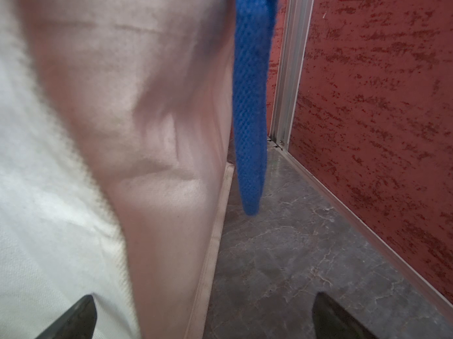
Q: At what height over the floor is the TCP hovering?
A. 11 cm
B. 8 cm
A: A
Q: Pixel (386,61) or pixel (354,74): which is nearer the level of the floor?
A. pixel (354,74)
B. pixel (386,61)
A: A
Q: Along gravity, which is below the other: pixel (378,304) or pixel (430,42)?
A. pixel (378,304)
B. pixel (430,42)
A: A
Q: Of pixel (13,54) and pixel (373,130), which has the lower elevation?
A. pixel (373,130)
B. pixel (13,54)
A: A
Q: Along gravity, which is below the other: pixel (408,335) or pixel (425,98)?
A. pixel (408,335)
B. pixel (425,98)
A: A
